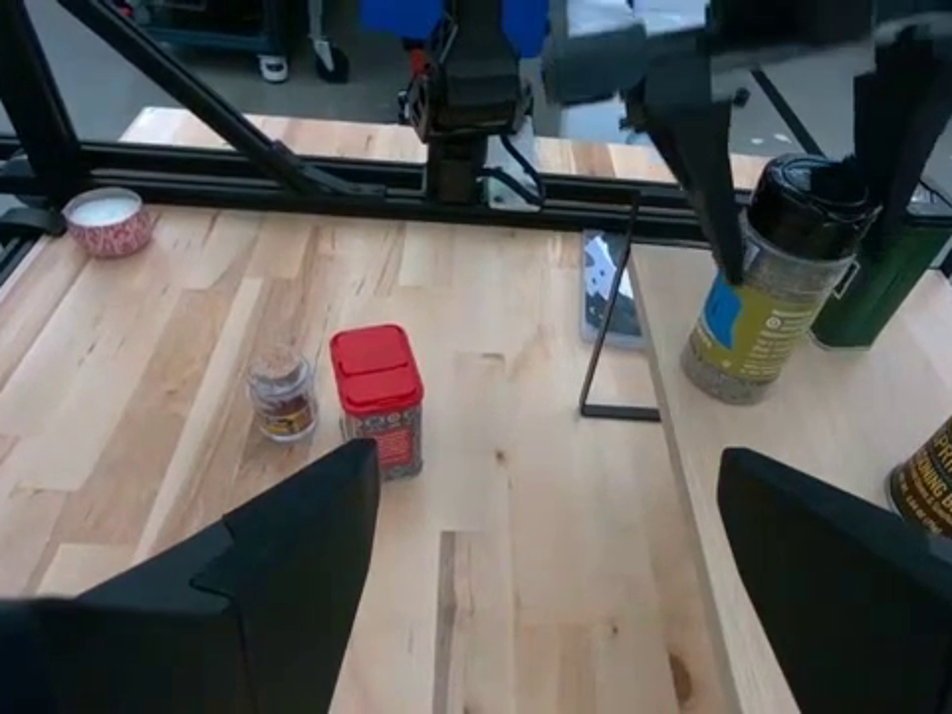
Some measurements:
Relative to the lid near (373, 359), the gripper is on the right.
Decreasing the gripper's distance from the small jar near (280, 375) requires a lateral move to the left.
